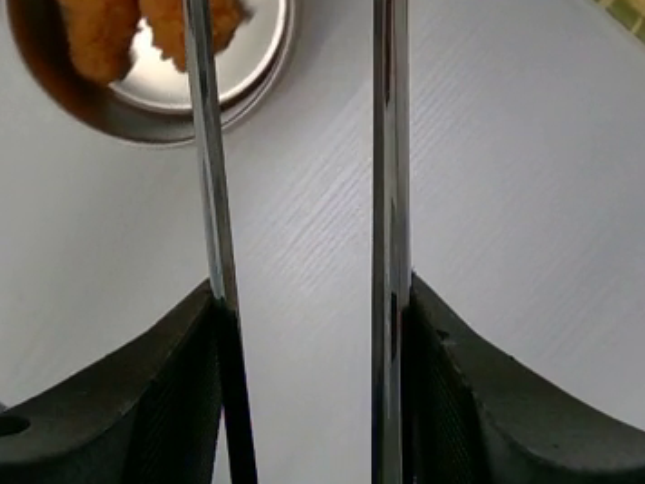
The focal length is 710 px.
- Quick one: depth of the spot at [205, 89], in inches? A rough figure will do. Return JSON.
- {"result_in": 12}
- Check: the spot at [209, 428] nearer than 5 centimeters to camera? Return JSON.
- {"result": false}
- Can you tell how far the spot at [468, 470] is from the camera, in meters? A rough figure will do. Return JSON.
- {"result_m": 0.07}
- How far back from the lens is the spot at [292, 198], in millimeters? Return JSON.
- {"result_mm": 344}
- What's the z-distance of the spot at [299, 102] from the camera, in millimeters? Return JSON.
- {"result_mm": 326}
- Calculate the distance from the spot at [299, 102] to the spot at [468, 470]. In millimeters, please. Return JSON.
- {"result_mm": 269}
